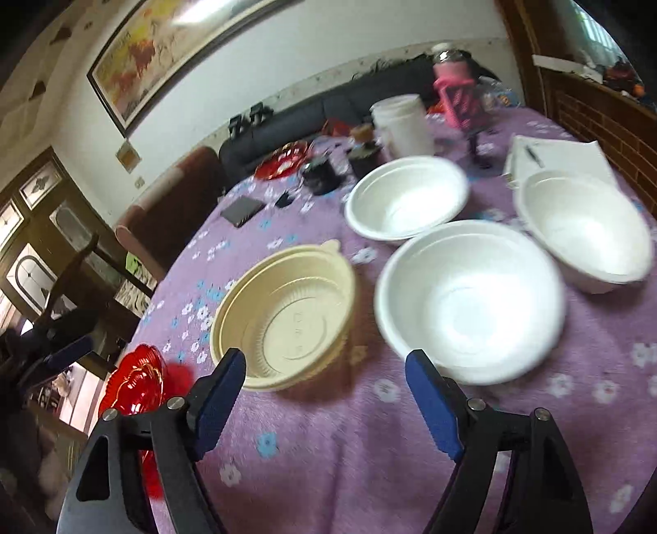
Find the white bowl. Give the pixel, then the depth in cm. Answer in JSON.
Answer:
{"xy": [469, 299], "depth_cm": 18.3}

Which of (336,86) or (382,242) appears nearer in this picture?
(382,242)

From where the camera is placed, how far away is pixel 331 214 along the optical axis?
359 mm

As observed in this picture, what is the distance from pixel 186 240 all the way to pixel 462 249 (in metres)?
1.557

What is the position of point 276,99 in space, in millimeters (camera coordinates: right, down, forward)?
(-319, -1236, 1346)

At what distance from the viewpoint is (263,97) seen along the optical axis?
1.340 m

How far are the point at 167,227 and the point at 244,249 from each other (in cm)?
122.1

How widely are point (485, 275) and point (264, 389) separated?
0.196 meters

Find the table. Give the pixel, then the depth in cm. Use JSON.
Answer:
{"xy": [329, 451], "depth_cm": 15.5}

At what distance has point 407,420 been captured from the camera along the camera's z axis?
0.488ft

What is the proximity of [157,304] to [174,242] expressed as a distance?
111.7cm

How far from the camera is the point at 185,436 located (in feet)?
0.192

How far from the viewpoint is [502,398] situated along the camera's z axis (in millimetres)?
126

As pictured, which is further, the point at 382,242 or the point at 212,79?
the point at 212,79

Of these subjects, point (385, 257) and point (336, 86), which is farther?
point (336, 86)

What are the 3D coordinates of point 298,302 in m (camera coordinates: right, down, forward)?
(-0.028, 0.020, 0.271)

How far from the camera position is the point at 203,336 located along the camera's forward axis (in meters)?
0.304

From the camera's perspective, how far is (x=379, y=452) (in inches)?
5.55

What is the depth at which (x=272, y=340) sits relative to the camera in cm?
25.2
